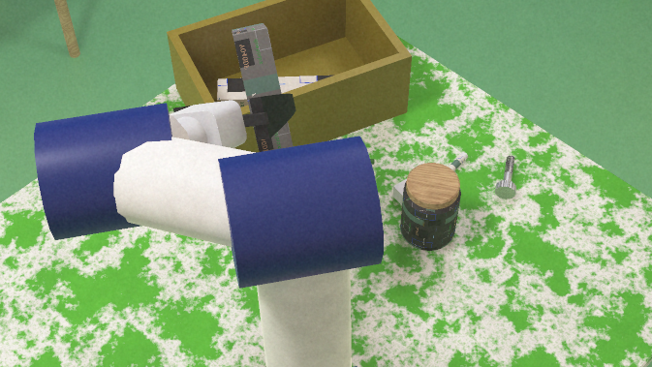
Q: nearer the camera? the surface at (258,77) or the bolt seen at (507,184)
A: surface at (258,77)
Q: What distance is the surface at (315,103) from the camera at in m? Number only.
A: 1.43
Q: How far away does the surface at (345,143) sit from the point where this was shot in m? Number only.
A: 0.82
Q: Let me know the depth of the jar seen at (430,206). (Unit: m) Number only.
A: 1.31
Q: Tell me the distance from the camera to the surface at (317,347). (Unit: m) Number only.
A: 0.91
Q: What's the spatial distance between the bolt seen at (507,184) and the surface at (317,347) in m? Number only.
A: 0.59
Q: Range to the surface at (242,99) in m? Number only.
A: 1.51
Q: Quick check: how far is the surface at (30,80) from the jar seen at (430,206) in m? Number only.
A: 1.54
